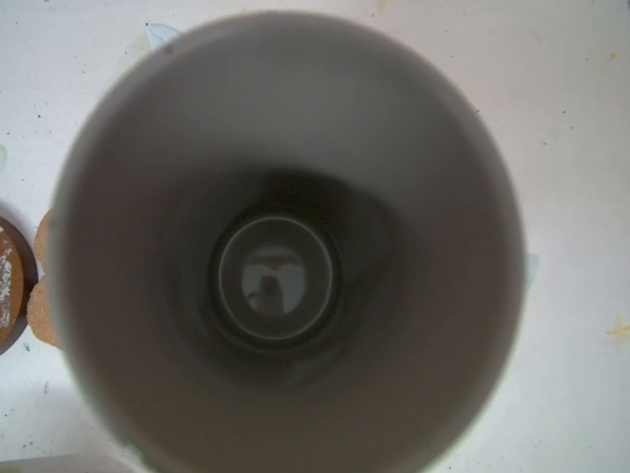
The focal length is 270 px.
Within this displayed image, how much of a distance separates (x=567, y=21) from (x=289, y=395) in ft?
1.105

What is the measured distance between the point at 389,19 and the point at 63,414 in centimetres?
37.0

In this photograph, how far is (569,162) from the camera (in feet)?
0.768

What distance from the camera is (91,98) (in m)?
0.188

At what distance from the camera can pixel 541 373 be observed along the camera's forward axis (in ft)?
0.695

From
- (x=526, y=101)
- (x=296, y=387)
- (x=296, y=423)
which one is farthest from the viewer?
(x=526, y=101)

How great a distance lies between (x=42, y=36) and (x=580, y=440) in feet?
1.619

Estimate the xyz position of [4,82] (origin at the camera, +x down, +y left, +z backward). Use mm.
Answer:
(-111, 237, -180)

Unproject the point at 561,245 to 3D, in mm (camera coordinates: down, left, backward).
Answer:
(7, -185, -226)

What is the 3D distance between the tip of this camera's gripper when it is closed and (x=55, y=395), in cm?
19.2

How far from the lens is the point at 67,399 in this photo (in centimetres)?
16.2

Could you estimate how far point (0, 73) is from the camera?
0.181 m

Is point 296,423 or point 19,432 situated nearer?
point 296,423

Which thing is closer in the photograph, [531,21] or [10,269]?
[10,269]

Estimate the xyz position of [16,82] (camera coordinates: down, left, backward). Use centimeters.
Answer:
(-11.1, 22.8, -18.2)

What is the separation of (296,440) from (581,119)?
0.305 m

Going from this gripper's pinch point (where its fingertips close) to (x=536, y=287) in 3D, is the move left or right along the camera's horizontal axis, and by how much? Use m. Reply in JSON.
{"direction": "right", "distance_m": 0.177}

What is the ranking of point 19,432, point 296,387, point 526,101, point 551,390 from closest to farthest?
point 296,387 < point 19,432 < point 551,390 < point 526,101

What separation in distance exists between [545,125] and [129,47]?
330mm

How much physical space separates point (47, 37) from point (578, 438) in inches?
19.23

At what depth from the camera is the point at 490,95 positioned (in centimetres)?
23.2

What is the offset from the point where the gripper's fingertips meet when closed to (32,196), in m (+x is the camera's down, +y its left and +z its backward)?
(-0.084, 0.197, -0.083)

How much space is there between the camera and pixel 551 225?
0.742 ft

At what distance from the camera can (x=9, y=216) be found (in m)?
0.169

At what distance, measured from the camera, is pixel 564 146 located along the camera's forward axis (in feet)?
0.772

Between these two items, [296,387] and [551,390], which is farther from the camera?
[551,390]

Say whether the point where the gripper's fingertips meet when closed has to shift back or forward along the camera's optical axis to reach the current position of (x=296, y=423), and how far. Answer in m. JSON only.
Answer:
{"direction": "back", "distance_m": 0.018}
